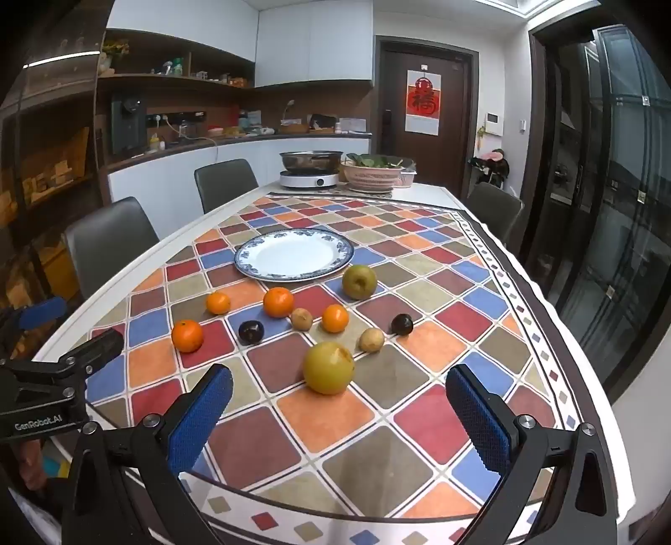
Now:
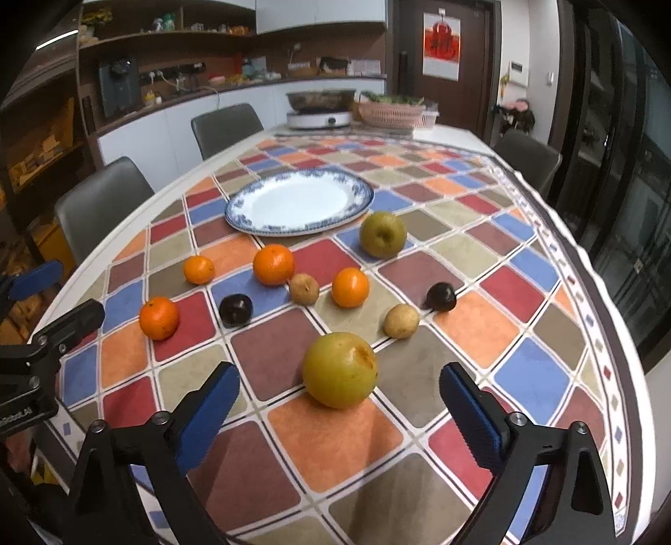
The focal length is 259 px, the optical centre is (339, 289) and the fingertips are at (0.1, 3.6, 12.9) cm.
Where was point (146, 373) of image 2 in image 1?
[175, 376]
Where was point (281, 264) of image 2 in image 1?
[285, 301]
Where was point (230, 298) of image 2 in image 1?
[247, 323]
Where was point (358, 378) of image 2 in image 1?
[340, 368]
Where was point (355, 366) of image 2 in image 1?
[339, 360]
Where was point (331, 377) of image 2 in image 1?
[321, 370]
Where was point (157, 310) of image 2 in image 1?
[188, 328]
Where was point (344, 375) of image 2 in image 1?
[331, 366]
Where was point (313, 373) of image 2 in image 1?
[310, 369]
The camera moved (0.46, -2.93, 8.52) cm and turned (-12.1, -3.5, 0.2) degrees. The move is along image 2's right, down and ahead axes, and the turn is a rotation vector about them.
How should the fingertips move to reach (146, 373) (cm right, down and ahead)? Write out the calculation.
Same point in image 1: (175, 376)
Lens distortion: too large to triangulate
Estimated depth ~ 17.3 cm
Right of the camera ~ -17.0 cm
Down from the camera ~ 7.4 cm
Offset = (right, down, depth) - fingertips = (-17.0, 7.4, 17.3) - (0.1, 3.6, 12.9) = (-17.1, 3.8, 4.4) cm
Between the fingers? no
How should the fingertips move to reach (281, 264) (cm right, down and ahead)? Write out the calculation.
Same point in image 1: (285, 301)
Lens distortion: small
Without the rotation = (285, 301) rotated by (12.1, 3.5, -0.2) degrees = (301, 246)
Parallax in x = 301 - 281 = 20 px
Pixels from centre = 301 - 339 = -38 px
Depth = (focal length * move right - pixels from centre * move ahead) / parallax = (259 * 0.46 - (-38) * 8.52) / 20 = (119.14 - (-323.76)) / 20 = 442.9 / 20 = 22.1 cm
Right of the camera = (x - centre x) * depth / focal length = (281 - 339) * 22.1 / 259 = -4.9 cm
Down from the camera = (y - centre y) * depth / focal length = (264 - 289) * 22.1 / 259 = -2.1 cm
Offset = (right, down, depth) - fingertips = (-4.9, -2.1, 22.1) - (0.1, 3.6, 12.9) = (-5.0, -5.7, 9.2) cm
Between the fingers? no
